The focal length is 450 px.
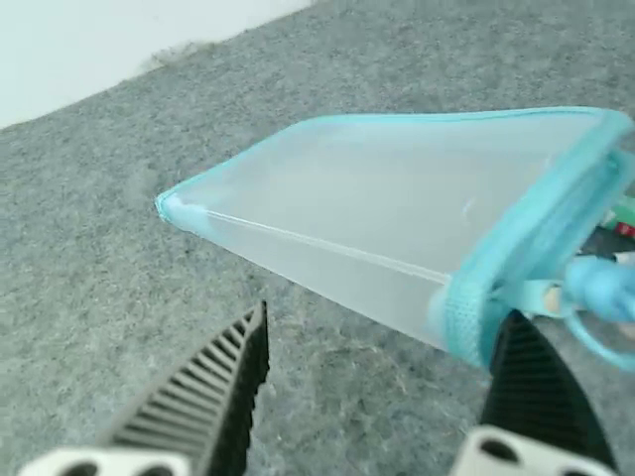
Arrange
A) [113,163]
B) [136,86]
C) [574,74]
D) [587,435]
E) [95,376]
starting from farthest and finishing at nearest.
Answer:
[136,86], [113,163], [574,74], [95,376], [587,435]

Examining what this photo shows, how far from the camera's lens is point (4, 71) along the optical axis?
383mm

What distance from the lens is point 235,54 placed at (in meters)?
0.42

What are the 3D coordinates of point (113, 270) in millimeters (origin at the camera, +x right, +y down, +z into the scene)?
(-131, 20, 291)

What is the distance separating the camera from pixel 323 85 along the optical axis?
1.200ft

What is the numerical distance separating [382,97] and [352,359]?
209 mm

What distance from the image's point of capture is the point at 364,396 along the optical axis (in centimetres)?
21.3

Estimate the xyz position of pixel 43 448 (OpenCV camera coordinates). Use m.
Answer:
(-0.138, 0.106, 0.227)

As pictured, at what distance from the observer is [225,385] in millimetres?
94

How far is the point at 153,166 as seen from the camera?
346mm

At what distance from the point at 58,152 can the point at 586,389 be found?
408mm

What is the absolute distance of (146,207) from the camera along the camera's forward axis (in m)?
0.32

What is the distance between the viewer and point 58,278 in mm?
295

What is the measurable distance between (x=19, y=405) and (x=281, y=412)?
148 mm

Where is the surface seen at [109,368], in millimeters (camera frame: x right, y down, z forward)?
(-114, 71, 248)

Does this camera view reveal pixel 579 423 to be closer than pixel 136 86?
Yes

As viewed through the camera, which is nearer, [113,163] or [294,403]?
[294,403]

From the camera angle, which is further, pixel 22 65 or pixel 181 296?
pixel 22 65

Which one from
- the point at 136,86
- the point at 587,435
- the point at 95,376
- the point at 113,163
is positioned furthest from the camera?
the point at 136,86

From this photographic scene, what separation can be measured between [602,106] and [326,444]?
0.27m

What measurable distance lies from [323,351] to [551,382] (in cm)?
15.0

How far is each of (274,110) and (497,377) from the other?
30.5 cm

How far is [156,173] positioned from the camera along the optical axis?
340mm
